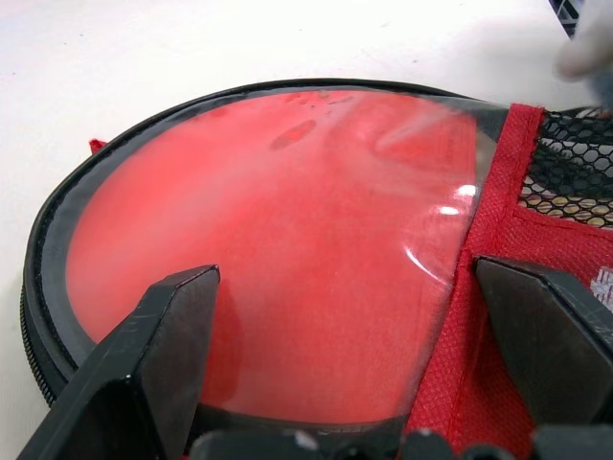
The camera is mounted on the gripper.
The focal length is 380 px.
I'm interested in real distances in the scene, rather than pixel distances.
The segment joining pixel <492, 434> and pixel <384, 228> has a length of 6.1 cm.
The depth at pixel <422, 253> is 11.0 cm.
From the viewpoint of this photo, pixel <492, 434> is 8.0 cm away.
Between pixel <475, 274> and pixel <268, 222>, the distance is 6.4 cm.
